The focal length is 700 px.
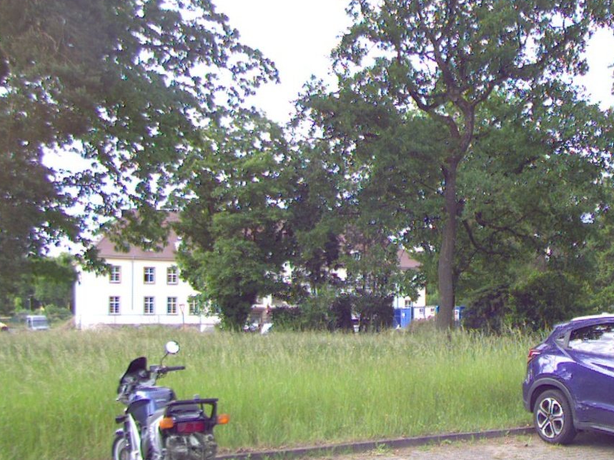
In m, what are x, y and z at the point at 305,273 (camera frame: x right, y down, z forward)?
(0.01, 2.97, 49.58)

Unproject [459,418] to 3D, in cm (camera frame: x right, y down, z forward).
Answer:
(202, 238, 895)

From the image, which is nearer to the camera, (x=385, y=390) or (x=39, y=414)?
(x=39, y=414)

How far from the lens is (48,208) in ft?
85.7

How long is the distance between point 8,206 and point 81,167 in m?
8.17

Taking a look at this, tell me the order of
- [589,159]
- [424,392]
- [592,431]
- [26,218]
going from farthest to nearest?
[589,159] → [26,218] → [424,392] → [592,431]

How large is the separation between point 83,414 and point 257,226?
1953 inches

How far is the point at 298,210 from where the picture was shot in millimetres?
50757

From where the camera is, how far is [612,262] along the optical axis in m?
64.8

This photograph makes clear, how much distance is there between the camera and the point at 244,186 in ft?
165

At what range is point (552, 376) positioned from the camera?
8076 mm

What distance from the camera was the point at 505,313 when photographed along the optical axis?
3263 centimetres

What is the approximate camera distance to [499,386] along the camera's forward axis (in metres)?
9.96

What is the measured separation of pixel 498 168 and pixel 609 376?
1704cm

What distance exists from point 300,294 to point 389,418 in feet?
155

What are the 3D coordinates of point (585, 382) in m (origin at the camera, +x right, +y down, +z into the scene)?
(3.25, 1.70, 7.76)

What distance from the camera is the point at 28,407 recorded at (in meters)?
7.69

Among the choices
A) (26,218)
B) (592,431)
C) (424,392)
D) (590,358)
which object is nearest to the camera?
(590,358)

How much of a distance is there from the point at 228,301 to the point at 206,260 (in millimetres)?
6490

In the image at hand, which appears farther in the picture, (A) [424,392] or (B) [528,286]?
(B) [528,286]

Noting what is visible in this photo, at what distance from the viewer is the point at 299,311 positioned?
48.2 meters

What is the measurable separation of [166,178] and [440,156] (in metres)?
30.4

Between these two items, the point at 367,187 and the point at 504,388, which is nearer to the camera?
the point at 504,388
